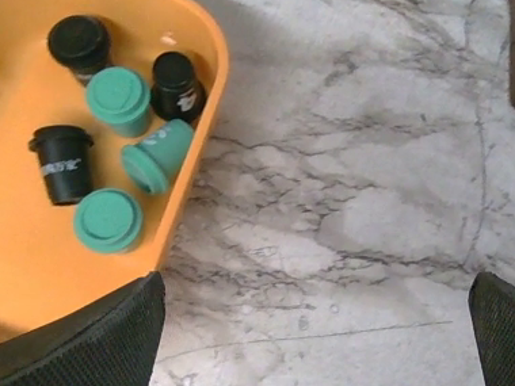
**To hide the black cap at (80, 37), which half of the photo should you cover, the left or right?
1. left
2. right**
1

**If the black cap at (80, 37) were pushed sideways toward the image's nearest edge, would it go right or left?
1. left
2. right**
1

